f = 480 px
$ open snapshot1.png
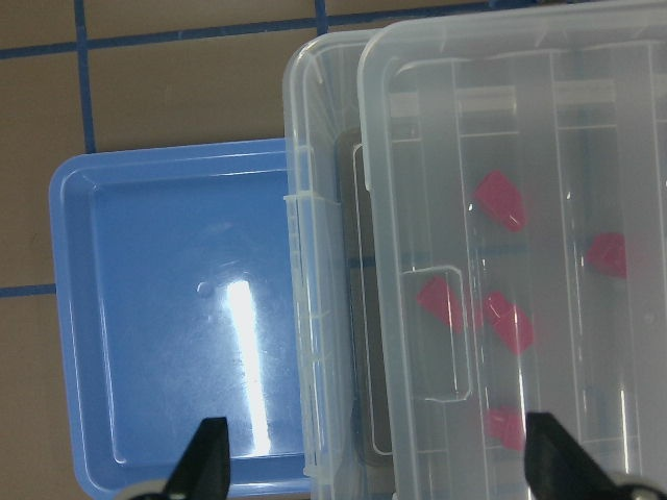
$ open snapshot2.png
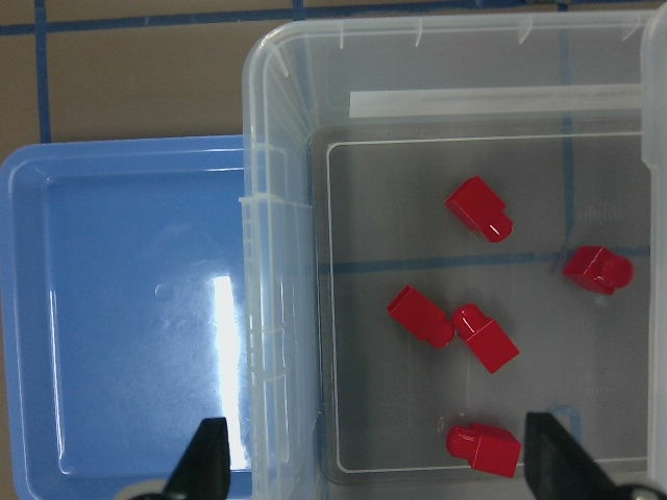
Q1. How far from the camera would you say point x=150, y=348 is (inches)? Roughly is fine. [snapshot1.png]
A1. 19

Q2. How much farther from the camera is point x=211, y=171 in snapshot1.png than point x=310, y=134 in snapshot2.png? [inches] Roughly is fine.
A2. 3

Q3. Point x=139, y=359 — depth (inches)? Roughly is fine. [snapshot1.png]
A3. 19

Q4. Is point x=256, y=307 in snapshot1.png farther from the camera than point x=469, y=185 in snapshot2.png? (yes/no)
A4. Yes

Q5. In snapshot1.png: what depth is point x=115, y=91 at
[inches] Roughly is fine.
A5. 19

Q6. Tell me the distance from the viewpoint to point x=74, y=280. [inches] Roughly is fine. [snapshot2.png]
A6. 17

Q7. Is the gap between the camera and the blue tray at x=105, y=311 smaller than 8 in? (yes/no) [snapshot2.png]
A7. No

